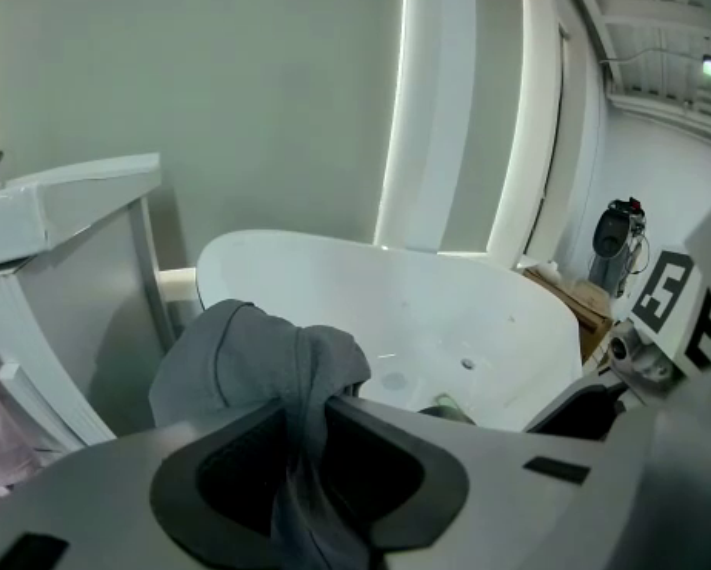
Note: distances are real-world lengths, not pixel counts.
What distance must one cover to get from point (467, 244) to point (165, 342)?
1584 millimetres

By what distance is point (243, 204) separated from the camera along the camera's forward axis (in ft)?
2.179

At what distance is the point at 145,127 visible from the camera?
0.394 m

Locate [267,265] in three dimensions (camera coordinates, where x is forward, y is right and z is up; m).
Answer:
(0.480, -0.193, 0.043)

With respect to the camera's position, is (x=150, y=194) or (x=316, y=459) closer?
(x=316, y=459)

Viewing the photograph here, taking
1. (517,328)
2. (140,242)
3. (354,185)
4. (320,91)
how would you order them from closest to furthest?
(140,242)
(320,91)
(354,185)
(517,328)

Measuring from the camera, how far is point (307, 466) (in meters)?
0.095

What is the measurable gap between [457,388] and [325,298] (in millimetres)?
658

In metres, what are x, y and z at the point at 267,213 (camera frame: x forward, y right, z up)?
(0.723, -0.293, 0.247)

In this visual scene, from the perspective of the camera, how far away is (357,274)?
760 mm

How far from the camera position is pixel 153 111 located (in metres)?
0.388

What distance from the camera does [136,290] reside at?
0.338 m

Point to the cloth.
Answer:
(254, 352)

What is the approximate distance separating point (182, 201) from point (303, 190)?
0.406 metres

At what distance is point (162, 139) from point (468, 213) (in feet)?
4.764

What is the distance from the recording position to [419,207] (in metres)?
0.858

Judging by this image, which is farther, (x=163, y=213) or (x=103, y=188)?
(x=163, y=213)

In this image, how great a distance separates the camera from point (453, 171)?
2.832 ft
